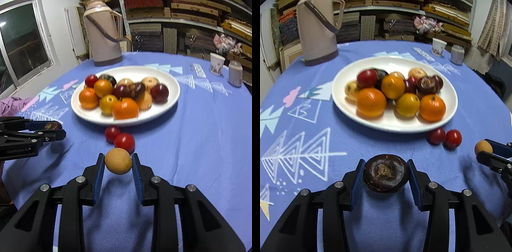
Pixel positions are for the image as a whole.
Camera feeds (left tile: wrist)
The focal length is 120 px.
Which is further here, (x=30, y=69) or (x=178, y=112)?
(x=30, y=69)

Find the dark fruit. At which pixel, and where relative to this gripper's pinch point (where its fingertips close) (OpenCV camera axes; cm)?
(52, 125), offset (-11.8, -3.9, 4.9)

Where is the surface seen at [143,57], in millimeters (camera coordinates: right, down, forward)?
(96, -364, 551)

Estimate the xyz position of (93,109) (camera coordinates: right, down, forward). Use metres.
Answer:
(-0.071, -0.037, 0.258)

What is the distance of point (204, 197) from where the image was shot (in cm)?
5.5

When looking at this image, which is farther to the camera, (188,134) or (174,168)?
(188,134)

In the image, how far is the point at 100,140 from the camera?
20.3 cm

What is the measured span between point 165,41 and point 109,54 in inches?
40.70

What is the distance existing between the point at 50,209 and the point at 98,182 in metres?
0.042

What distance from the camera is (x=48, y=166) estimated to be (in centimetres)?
17.0

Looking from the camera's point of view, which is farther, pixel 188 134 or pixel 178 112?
pixel 178 112

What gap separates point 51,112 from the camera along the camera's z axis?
0.292 m

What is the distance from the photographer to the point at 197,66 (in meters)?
0.429

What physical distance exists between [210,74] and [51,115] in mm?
590

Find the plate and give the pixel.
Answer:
(174, 93)

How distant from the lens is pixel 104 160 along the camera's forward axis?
0.385 ft

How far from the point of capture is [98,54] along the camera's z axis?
0.503 meters

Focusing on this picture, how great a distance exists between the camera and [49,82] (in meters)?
1.136

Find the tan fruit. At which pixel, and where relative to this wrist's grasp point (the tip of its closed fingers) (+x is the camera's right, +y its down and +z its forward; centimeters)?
(118, 161), offset (0.1, -0.5, -2.0)

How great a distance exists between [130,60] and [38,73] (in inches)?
47.11
